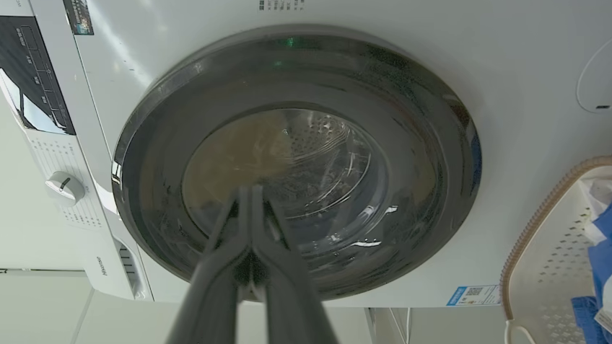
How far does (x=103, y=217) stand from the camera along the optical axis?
525mm

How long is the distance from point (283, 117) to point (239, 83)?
0.111 meters

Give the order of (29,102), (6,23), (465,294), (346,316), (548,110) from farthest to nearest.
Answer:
1. (346,316)
2. (465,294)
3. (548,110)
4. (29,102)
5. (6,23)

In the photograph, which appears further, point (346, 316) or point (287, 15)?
point (346, 316)

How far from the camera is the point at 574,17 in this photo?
16.48 inches

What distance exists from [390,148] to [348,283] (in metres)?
0.270

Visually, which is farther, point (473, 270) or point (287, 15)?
point (473, 270)

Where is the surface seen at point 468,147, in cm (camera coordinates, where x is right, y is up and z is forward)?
(18.5, 2.8, 44.8)

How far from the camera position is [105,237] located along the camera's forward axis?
553 mm

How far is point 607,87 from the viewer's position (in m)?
0.479

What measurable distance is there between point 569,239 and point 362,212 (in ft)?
0.913

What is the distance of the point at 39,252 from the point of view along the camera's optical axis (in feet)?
4.611

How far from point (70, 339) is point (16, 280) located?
18.95 inches

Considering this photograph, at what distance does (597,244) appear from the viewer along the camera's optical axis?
521mm

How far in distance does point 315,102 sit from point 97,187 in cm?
34.3

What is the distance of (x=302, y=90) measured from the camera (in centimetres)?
39.4

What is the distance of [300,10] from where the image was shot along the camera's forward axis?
37.0 centimetres

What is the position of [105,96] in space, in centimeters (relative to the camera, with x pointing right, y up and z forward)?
(-24.3, 9.3, 40.0)

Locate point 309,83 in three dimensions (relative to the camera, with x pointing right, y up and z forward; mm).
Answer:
(2, 95, 387)

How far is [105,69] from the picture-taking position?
380mm

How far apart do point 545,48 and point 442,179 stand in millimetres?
179

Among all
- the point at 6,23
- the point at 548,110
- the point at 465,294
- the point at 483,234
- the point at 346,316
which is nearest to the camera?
the point at 6,23
